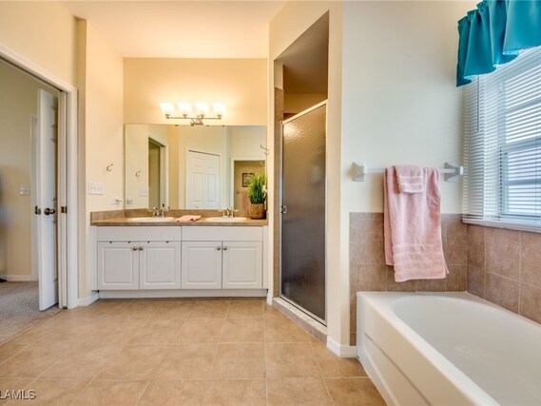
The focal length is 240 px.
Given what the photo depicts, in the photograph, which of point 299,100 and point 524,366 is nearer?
point 524,366

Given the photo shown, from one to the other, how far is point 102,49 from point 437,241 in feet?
11.9

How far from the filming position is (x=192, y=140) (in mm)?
3040

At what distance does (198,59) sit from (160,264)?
8.00ft

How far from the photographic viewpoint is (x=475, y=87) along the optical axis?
5.37ft

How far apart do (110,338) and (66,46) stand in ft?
8.57

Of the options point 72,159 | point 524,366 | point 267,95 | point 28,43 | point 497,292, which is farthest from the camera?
point 267,95

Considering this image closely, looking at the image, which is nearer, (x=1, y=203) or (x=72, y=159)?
(x=72, y=159)

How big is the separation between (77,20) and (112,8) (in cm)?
47

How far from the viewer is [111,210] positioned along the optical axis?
9.05 ft

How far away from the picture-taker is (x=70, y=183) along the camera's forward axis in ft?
7.67

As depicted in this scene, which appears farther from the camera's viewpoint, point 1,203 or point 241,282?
point 1,203

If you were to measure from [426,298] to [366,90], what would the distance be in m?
1.44

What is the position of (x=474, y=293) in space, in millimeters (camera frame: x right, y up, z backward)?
(1390, -614, -1633)

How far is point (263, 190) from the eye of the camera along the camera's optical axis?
2.75m

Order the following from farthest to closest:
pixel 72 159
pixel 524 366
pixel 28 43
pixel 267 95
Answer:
pixel 267 95 > pixel 72 159 > pixel 28 43 > pixel 524 366

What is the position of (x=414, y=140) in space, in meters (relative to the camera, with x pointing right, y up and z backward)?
(0.99, 0.43, -1.67)

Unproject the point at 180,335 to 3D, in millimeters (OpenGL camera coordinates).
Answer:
(-704, -1033, -1911)

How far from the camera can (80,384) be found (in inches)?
55.3

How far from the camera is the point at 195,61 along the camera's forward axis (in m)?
2.98

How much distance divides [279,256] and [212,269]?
28.6 inches

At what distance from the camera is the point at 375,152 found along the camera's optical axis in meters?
1.66

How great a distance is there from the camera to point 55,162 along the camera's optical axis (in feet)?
7.79
